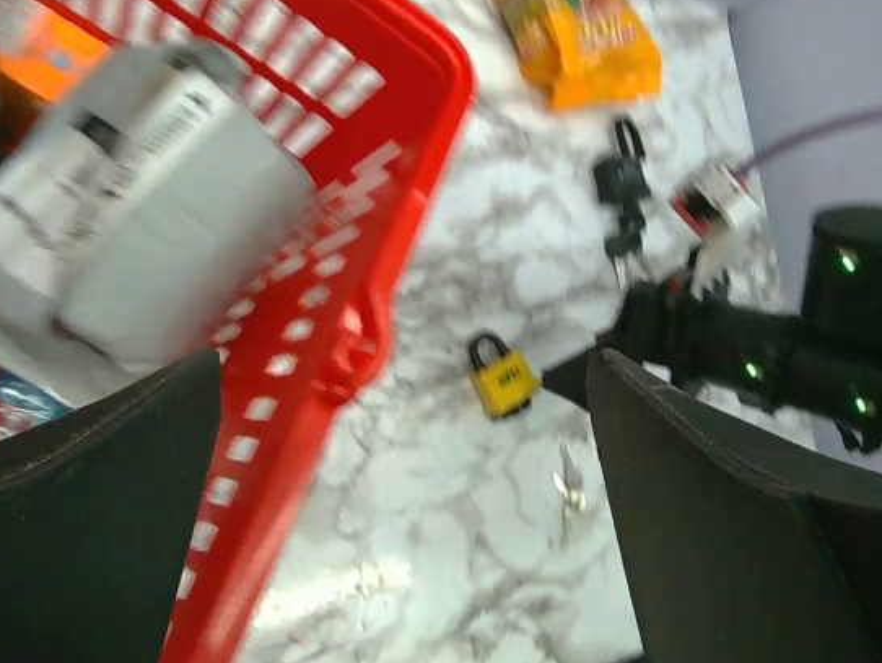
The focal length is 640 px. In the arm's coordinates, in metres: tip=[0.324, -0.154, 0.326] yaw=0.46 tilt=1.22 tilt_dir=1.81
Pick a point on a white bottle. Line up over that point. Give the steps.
White bottle: pixel (134, 210)
Where the gripper would land: (289, 398)
Offset right in the picture ≈ -0.053 m
Offset up in the picture ≈ 0.074 m
Picture right, in the arm's axes = (cos(yaw), sin(yaw)) = (cos(0.46), sin(0.46)) = (0.896, 0.444)
Picture up, in the arm's axes = (-sin(yaw), cos(yaw)) = (-0.444, 0.896)
Move = offset right × picture right + offset up × picture up = -0.053 × (0.896, 0.444) + 0.074 × (-0.444, 0.896) = (-0.080, 0.043) m
New position = tip + move = (0.324, -0.154) + (-0.080, 0.043) = (0.244, -0.111) m
Length of the move = √((-0.080)² + 0.043²) = 0.091 m
Lined up already (within 0.02 m)? 0.091 ≥ 0.02, so no
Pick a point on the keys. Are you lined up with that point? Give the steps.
Keys: pixel (567, 486)
Where the gripper would land: (289, 398)
Offset right in the picture ≈ 0.324 m
Offset up in the picture ≈ -0.038 m
Picture right, in the arm's axes = (cos(yaw), sin(yaw)) = (cos(0.46), sin(0.46)) = (0.896, 0.444)
Picture up, in the arm's axes = (-sin(yaw), cos(yaw)) = (-0.444, 0.896)
Move = offset right × picture right + offset up × picture up = 0.324 × (0.896, 0.444) + (-0.038) × (-0.444, 0.896) = (0.307, 0.110) m
New position = tip + move = (0.324, -0.154) + (0.307, 0.110) = (0.631, -0.044) m
Length of the move = √(0.307² + 0.110²) = 0.326 m
Lined up (within 0.02 m)? 0.326 ≥ 0.02, so no
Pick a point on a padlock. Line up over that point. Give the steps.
Padlock: pixel (502, 377)
Where the gripper would land: (289, 398)
Offset right in the picture ≈ 0.238 m
Offset up in the picture ≈ 0.047 m
Picture right, in the arm's axes = (cos(yaw), sin(yaw)) = (cos(0.46), sin(0.46)) = (0.896, 0.444)
Picture up, in the arm's axes = (-sin(yaw), cos(yaw)) = (-0.444, 0.896)
Move = offset right × picture right + offset up × picture up = 0.238 × (0.896, 0.444) + 0.047 × (-0.444, 0.896) = (0.192, 0.148) m
New position = tip + move = (0.324, -0.154) + (0.192, 0.148) = (0.516, -0.006) m
Length of the move = √(0.192² + 0.148²) = 0.242 m
Lined up already (within 0.02 m)? 0.242 ≥ 0.02, so no
